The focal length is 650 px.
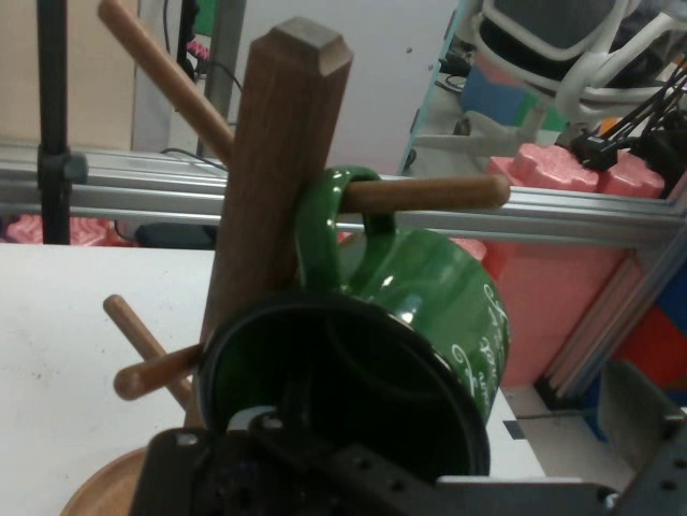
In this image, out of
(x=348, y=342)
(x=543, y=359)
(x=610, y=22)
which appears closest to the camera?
(x=348, y=342)

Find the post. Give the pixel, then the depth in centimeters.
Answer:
(268, 184), 19.5 centimeters

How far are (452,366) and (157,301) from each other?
15.67 inches

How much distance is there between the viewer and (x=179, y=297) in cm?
53.9

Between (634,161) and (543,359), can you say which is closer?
(634,161)

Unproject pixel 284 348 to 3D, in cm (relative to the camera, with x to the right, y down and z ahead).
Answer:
(-2.0, 3.1, 22.0)

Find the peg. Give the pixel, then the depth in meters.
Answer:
(429, 195), 0.179 meters

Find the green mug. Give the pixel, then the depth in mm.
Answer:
(429,301), 189 mm

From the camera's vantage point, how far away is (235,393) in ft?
0.708

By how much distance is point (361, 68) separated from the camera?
0.973m

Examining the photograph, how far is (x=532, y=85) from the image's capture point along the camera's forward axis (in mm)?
1728

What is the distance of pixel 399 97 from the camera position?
3.351 feet

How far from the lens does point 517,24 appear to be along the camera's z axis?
1.707 metres

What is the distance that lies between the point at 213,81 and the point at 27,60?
429 millimetres

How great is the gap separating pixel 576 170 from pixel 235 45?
585 mm

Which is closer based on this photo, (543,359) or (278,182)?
(278,182)

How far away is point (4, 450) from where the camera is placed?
399mm

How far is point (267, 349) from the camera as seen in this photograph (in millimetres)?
216

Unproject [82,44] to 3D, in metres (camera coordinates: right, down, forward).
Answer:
(-0.307, -0.250, 0.769)

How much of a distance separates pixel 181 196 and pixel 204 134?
546 mm
